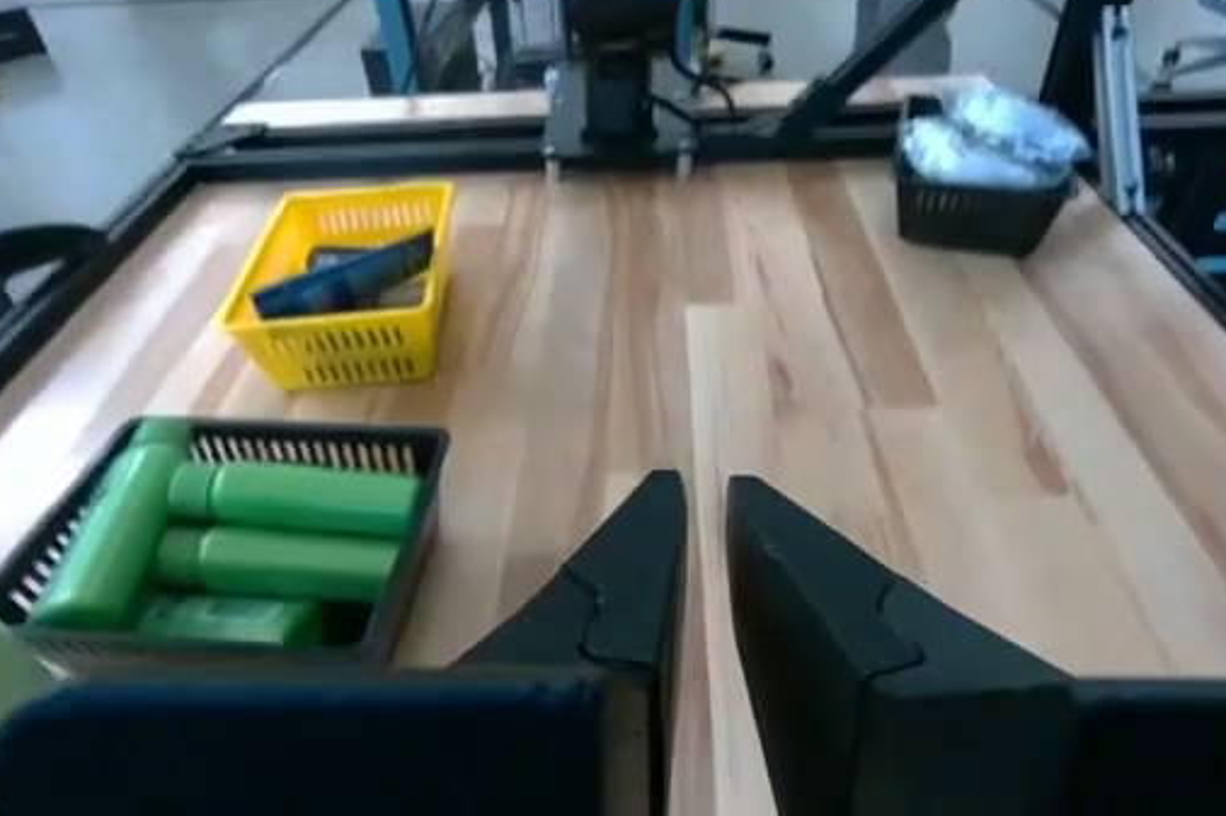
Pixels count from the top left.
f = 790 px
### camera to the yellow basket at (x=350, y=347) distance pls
43.1 centimetres

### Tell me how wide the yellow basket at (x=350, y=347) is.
12.2 centimetres

